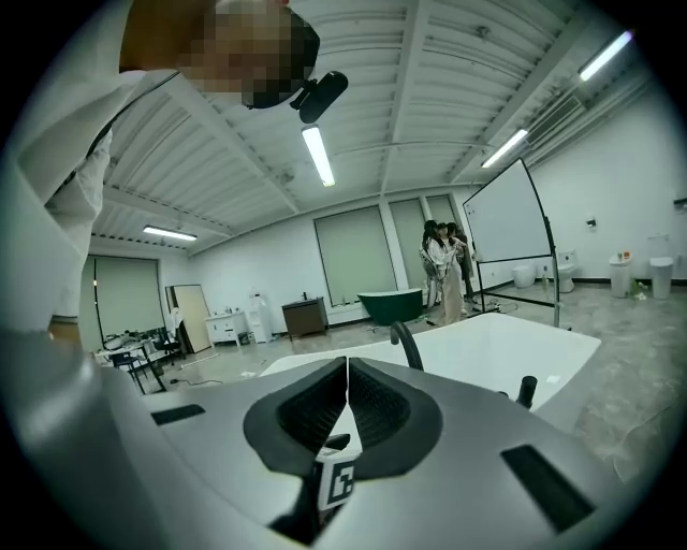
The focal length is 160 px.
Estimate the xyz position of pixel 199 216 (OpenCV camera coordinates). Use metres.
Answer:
(-4.637, -1.868, 3.968)

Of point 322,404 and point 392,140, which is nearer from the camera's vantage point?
point 322,404

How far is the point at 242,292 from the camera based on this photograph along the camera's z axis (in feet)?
17.089

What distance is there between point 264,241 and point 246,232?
2.908ft

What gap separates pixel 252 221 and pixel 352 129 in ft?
14.589

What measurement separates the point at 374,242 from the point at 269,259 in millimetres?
3537

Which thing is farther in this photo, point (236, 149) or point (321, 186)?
point (321, 186)

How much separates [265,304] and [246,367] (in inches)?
95.82

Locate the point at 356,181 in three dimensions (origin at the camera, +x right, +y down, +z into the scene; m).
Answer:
(0.364, -2.808, 4.435)

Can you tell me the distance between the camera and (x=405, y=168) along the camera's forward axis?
3.974 m

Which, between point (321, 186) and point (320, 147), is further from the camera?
point (321, 186)

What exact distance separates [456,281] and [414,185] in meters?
3.610

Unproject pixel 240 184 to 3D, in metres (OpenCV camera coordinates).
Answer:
(-2.693, -2.360, 3.467)

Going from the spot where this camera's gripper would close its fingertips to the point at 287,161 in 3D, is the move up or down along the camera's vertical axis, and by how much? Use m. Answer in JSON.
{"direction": "up", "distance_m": 2.727}

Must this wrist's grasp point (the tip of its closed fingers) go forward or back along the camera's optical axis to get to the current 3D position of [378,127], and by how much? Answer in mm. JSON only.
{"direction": "forward", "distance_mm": 2591}

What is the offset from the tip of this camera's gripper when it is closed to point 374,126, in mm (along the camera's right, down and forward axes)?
(623, -3178, 2561)

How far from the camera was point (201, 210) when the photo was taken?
3.753 metres

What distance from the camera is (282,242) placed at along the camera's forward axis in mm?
5225

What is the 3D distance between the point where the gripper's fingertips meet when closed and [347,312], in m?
5.033

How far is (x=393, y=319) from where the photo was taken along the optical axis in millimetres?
3914

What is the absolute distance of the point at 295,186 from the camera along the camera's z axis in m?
4.141

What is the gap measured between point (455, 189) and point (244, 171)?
257.95 inches

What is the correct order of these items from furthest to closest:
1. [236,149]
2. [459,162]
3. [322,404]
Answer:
[459,162], [236,149], [322,404]

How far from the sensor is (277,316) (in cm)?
511.0

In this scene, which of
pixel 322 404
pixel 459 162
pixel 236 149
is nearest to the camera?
pixel 322 404

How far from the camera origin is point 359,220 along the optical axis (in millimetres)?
5204

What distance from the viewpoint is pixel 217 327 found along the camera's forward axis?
183.32 inches
